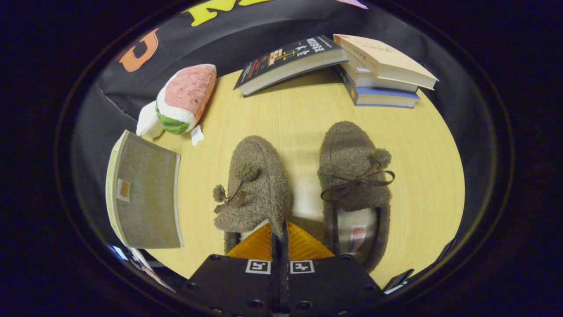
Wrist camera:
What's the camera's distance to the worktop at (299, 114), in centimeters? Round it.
26 centimeters
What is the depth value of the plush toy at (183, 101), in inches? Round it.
10 inches
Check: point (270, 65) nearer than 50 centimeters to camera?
yep
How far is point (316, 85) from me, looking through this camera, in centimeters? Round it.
29 centimeters
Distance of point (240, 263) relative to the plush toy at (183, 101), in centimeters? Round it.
37 centimeters
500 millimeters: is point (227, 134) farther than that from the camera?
nope
